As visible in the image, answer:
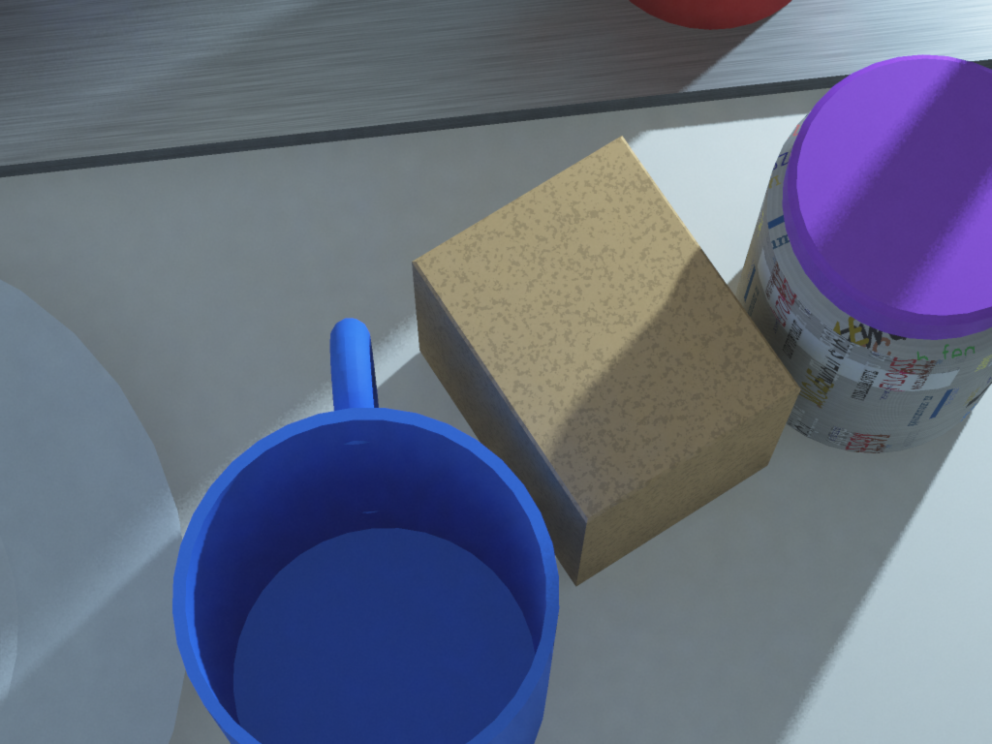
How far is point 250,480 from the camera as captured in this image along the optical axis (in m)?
0.581

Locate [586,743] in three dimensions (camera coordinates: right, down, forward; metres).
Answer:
(0.025, 0.101, 0.665)

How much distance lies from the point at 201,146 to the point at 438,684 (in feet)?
0.563

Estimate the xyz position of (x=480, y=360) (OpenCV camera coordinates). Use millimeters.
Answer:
(-4, -3, 616)

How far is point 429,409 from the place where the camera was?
693 mm

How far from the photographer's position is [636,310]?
620 mm

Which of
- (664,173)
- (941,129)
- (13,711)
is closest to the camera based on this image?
(941,129)

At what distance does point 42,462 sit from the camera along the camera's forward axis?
0.677 metres

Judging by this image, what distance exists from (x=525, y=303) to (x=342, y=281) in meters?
0.099

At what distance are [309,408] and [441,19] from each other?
0.123 meters

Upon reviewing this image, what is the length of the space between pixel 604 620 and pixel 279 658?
0.296ft

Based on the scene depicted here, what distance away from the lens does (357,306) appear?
70.2cm

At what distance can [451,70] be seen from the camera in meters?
0.714

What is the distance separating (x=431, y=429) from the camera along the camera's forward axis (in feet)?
1.877

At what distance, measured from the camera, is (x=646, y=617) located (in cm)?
67.6

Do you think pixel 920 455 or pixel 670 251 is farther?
pixel 920 455

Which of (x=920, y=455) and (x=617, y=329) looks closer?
(x=617, y=329)

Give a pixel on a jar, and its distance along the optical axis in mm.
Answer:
[882, 255], 586 mm
